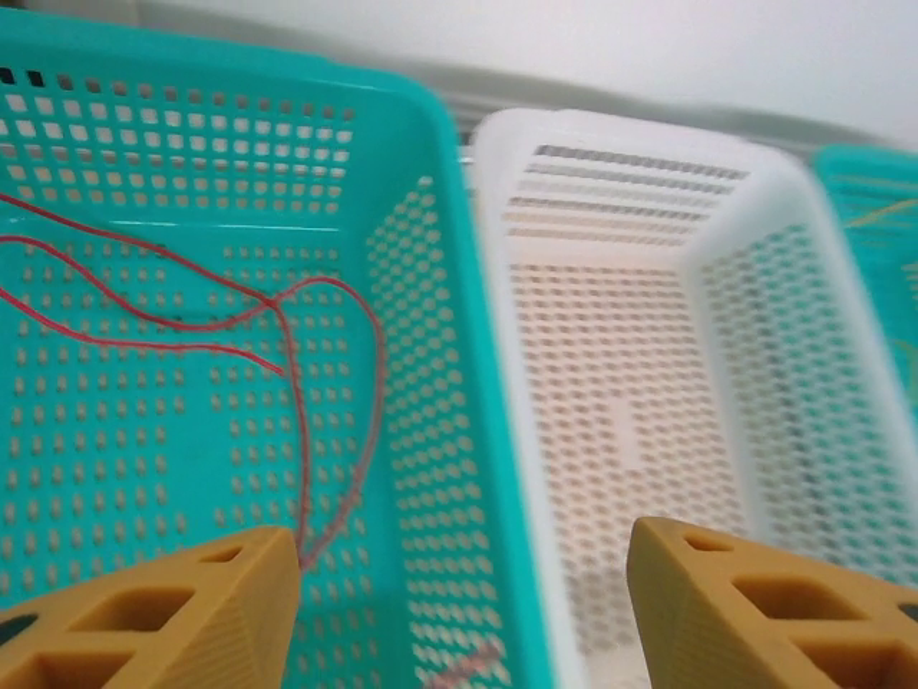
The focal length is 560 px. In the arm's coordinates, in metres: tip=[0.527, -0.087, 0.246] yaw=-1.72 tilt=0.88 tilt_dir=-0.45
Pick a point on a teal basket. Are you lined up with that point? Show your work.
Teal basket: at (276, 165)
Where the gripper would land if lowered straight down: (308, 552)
Gap right in the image: about -0.043 m
Gap up in the image: about 0.200 m
Image right, in the arm's axes = (cos(yaw), sin(yaw)) = (cos(-1.72), sin(-1.72)) = (-0.149, -0.989)
Image up, in the arm's axes = (-sin(yaw), cos(yaw)) = (0.989, -0.149)
Move = gap right * image right + gap up * image up = -0.043 * (-0.149, -0.989) + 0.200 * (0.989, -0.149) = (0.204, 0.013) m
Goal = tip + move = (0.527, -0.087) + (0.204, 0.013) = (0.731, -0.074) m
Distance to move = sqrt(0.204^2 + 0.013^2) = 0.204 m
Lined up (within 0.02 m)? 0.204 >= 0.02, so no
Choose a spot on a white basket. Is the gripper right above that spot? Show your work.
White basket: at (696, 362)
Where the gripper would land if lowered straight down: (308, 552)
Gap right in the image: about 0.276 m
Gap up in the image: about 0.141 m
Image right, in the arm's axes = (cos(yaw), sin(yaw)) = (cos(-1.72), sin(-1.72)) = (-0.149, -0.989)
Image up, in the arm's axes = (-sin(yaw), cos(yaw)) = (0.989, -0.149)
Move = gap right * image right + gap up * image up = 0.276 * (-0.149, -0.989) + 0.141 * (0.989, -0.149) = (0.098, -0.294) m
Goal = tip + move = (0.527, -0.087) + (0.098, -0.294) = (0.625, -0.381) m
Distance to move = sqrt(0.098^2 + (-0.294)^2) = 0.310 m
Lined up (within 0.02 m)? 0.310 >= 0.02, so no
